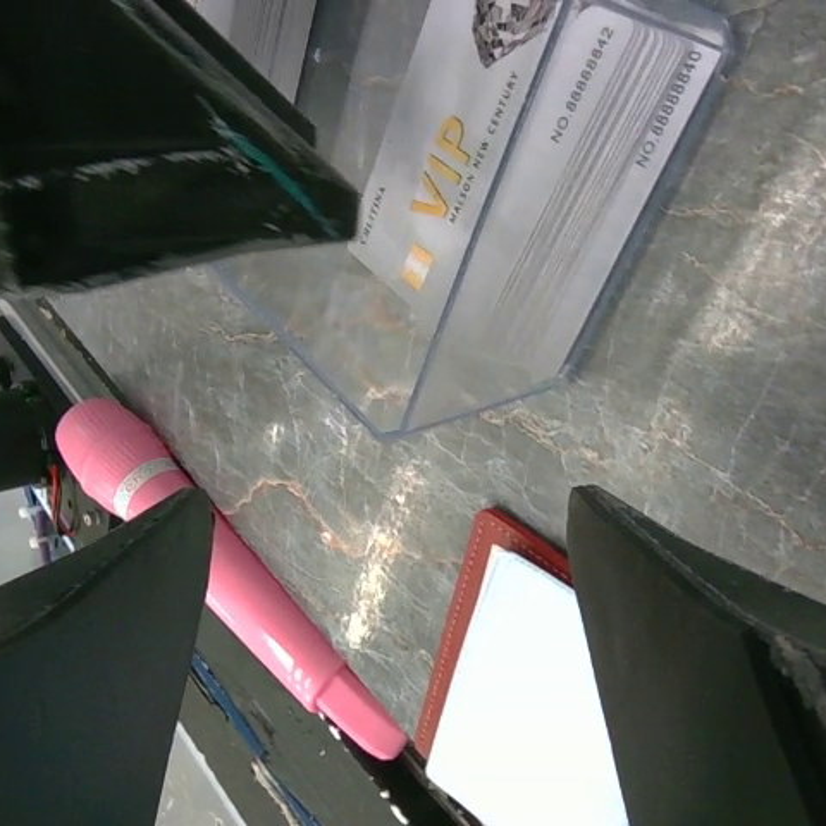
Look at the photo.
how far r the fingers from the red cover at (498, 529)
3 inches
